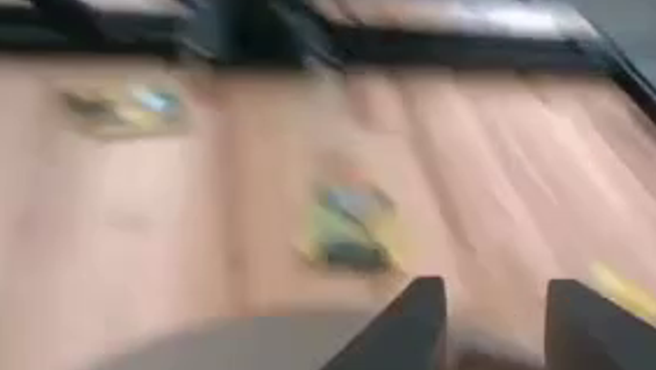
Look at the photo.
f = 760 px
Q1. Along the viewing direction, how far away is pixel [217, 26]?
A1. 0.682 metres

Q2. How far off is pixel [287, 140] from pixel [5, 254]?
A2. 0.217 metres

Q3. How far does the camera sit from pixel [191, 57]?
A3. 0.676 metres

